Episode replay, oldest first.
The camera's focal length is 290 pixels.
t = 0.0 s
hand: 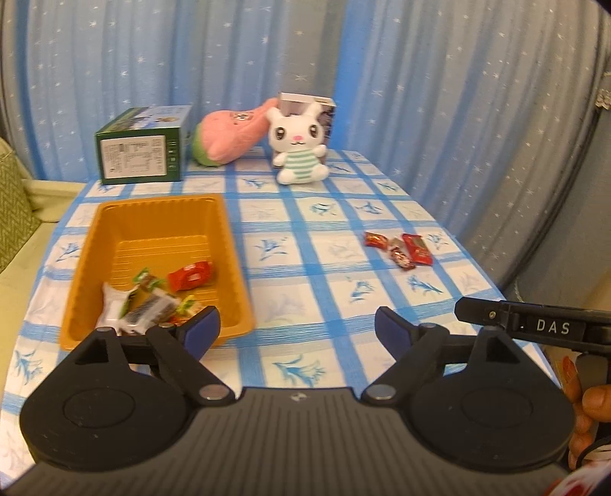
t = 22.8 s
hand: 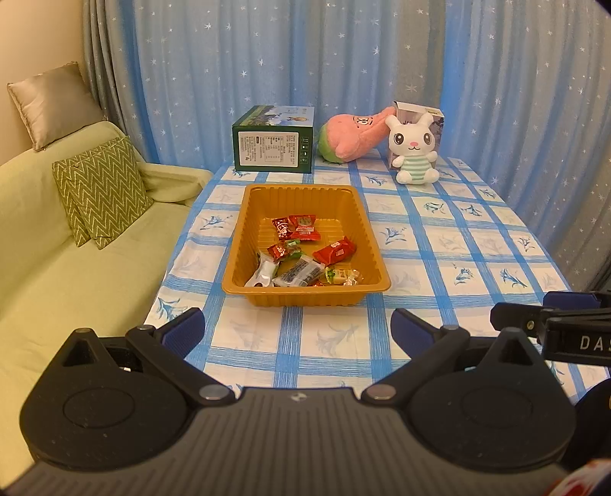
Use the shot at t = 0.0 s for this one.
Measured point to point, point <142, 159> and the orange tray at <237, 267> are 39.9 cm apart.
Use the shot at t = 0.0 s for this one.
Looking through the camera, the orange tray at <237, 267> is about 33.6 cm away.
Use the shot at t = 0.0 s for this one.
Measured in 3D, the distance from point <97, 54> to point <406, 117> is 113.7 cm.
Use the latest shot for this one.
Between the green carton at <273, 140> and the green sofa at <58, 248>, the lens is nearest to the green carton.
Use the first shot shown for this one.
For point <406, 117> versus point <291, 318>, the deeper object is point <406, 117>.
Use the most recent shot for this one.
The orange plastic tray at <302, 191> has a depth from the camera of 54.8 cm.
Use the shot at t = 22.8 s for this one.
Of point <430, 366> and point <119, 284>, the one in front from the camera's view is point <430, 366>.
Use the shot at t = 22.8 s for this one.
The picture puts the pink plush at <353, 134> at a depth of 72.3 cm.
